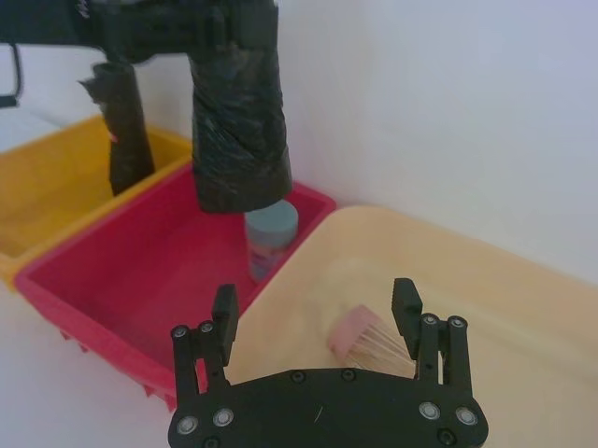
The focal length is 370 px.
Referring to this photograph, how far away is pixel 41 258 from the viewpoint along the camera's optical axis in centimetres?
29.3

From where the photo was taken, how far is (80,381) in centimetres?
29.8

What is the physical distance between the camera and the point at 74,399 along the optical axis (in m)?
0.289

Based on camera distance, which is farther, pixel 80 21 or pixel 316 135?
pixel 316 135

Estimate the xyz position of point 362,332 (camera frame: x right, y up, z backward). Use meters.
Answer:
(0.055, -0.098, -0.330)

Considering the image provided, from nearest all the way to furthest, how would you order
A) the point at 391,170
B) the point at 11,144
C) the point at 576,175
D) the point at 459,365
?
1. the point at 459,365
2. the point at 576,175
3. the point at 391,170
4. the point at 11,144

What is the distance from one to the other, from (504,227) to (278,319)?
0.706 feet

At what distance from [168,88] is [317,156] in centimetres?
20.3

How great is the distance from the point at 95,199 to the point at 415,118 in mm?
378

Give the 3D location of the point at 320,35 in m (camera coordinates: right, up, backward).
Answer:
(0.017, 0.164, -0.317)

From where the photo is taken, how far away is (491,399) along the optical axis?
0.304m

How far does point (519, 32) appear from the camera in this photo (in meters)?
0.240

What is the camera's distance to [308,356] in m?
0.330

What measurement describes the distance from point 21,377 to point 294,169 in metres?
0.315

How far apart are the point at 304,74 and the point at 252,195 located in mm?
164

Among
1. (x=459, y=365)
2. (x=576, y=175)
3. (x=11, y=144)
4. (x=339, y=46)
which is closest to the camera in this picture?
(x=459, y=365)

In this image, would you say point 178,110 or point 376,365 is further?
point 178,110

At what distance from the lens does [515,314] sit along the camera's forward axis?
0.351 metres

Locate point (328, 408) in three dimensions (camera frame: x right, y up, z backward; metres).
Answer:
(0.008, -0.053, -0.104)

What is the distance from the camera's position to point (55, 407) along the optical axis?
0.284m

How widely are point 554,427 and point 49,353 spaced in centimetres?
42.3

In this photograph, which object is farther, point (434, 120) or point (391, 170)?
point (391, 170)

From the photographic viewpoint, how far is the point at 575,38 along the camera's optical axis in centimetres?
22.6
